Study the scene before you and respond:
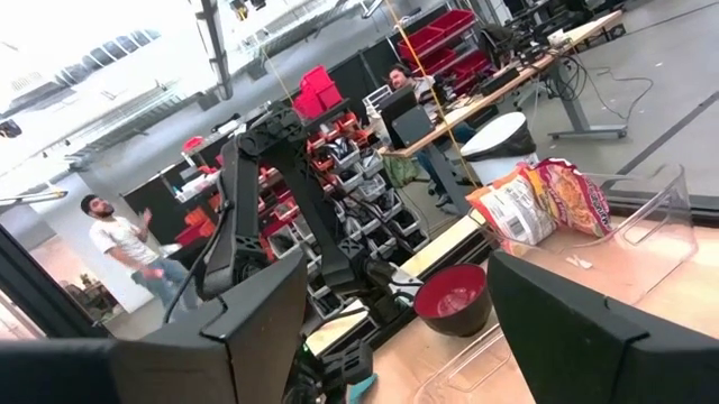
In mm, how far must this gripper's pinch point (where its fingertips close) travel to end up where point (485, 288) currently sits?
420

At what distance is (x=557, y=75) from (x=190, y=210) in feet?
9.156

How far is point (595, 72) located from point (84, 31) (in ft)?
16.714

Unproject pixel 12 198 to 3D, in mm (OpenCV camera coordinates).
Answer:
(-3894, -69, 4008)

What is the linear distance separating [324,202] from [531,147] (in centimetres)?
192.6

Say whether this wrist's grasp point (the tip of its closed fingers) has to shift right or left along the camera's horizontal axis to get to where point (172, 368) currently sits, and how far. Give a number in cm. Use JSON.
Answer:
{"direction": "left", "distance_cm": 3.4}

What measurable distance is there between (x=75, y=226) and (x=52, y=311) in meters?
4.996

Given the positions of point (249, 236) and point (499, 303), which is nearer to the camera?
point (499, 303)

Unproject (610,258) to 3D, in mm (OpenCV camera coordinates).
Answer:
(340, 74, 489)

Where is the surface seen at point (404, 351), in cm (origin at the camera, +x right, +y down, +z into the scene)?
(6.8, 23.0, 56.2)

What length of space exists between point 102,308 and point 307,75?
4362 millimetres

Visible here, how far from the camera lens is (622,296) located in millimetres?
428

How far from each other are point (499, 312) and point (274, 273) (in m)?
0.061

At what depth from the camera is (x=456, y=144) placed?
89.34 inches

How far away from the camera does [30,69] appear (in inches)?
121.11

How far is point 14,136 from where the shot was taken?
350.6 centimetres

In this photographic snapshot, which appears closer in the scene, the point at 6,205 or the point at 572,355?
the point at 572,355

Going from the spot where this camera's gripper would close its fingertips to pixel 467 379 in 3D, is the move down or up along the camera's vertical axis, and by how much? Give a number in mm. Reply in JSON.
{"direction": "down", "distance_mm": 201}

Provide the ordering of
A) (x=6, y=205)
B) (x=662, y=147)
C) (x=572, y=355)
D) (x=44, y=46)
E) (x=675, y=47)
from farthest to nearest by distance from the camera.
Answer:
(x=6, y=205) → (x=675, y=47) → (x=44, y=46) → (x=662, y=147) → (x=572, y=355)

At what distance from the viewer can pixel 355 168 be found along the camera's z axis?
2.215 meters

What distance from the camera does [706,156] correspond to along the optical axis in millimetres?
1873

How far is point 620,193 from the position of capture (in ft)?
1.695

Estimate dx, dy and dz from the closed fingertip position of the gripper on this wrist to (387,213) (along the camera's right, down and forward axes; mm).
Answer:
(152, 42, 2189)

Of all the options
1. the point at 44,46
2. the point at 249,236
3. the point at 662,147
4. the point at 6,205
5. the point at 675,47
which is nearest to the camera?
the point at 249,236

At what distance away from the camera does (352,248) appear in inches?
23.10

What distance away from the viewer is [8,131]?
3499 millimetres

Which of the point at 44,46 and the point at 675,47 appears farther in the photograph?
the point at 675,47
